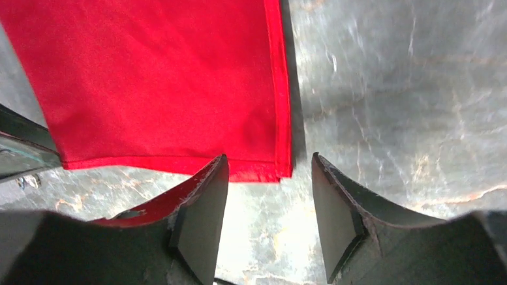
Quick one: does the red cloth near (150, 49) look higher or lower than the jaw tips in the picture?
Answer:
In the picture, the red cloth near (150, 49) appears higher than the jaw tips.
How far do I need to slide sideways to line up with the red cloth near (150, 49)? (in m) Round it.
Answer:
0.08 m left to line up with the red cloth near (150, 49).
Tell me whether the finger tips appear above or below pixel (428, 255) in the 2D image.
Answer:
The finger tips appear above pixel (428, 255) in the 2D image.
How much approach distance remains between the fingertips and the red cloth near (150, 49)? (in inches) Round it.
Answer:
Approx. 3 in.
